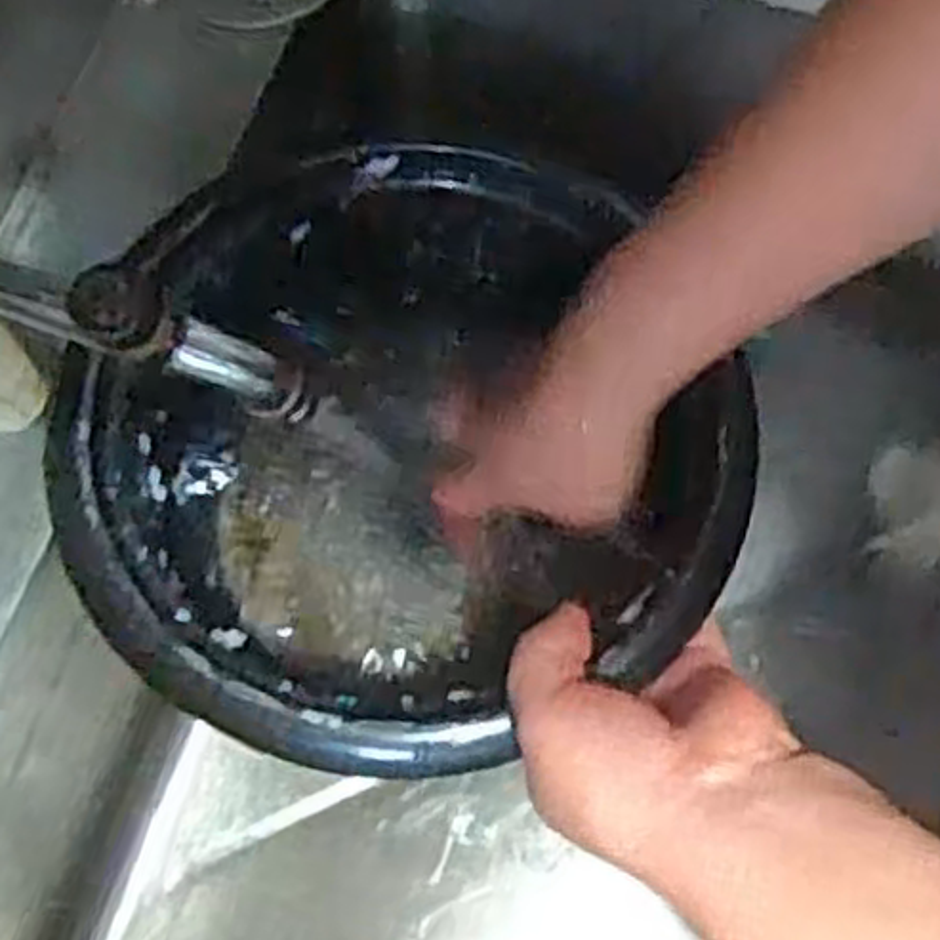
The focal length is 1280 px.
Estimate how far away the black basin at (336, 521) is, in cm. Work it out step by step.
Edge pixels: (44, 459), (757, 459)
Real size: about 27.3 cm
Apparent size = 757 - 44 = 713 px
Depth = focal length * real size / apparent size = 1280 * 27.3 / 713 = 49.0 cm
